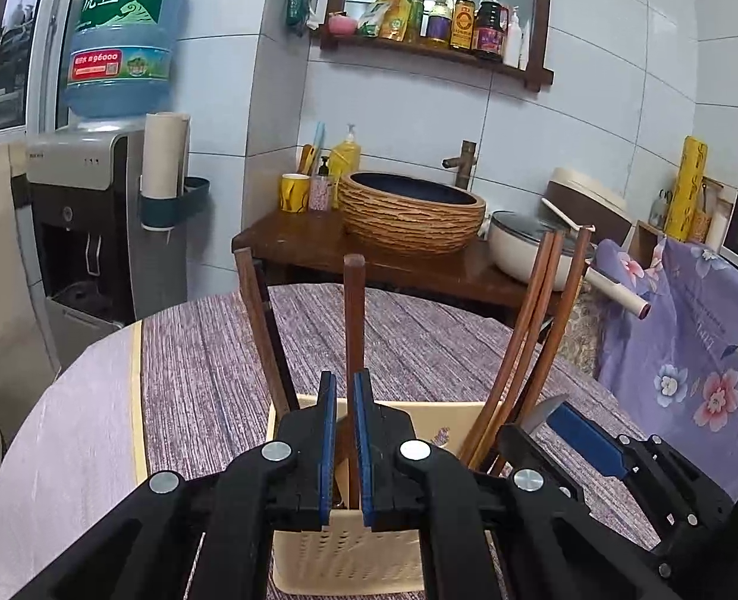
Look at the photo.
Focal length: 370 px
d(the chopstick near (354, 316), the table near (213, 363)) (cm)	34.4
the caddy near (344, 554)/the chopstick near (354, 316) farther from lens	caddy
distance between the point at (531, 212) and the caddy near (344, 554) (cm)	121.2
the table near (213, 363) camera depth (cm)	40.8
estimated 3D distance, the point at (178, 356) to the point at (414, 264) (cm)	55.0
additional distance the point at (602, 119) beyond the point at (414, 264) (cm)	14.5
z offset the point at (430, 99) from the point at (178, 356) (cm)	61.3
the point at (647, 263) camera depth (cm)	102.7
